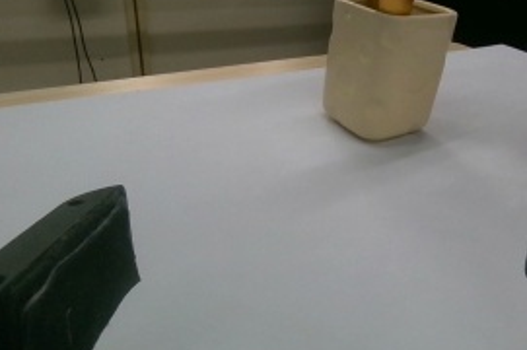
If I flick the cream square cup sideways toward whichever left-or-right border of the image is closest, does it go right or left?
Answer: right
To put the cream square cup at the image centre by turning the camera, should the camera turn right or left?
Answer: right
